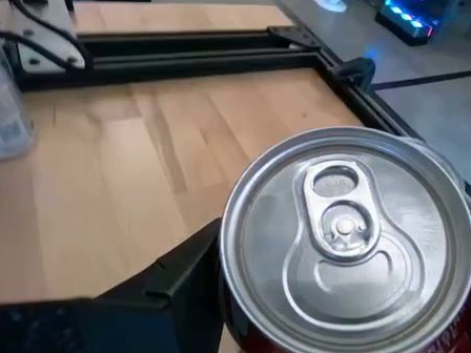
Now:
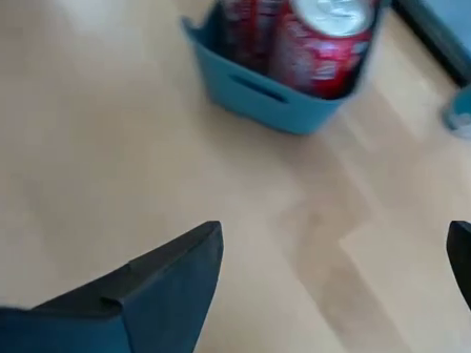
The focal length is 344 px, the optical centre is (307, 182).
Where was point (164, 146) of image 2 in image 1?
out of view
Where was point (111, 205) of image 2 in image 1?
out of view
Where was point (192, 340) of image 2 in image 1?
on the gripper
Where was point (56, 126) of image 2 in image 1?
out of view
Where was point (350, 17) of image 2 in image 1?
out of view
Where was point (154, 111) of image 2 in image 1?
out of view
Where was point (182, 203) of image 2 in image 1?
out of view
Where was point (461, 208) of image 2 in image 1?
out of view
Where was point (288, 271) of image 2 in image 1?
out of view
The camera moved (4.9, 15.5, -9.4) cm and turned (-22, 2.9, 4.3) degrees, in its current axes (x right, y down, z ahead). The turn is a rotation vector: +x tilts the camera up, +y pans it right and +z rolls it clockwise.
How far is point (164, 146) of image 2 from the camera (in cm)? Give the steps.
In image 1: out of view, so can't triangulate
Depth ≈ 29.4 cm
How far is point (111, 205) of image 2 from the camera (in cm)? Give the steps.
In image 1: out of view, so can't triangulate
Depth ≈ 26.6 cm
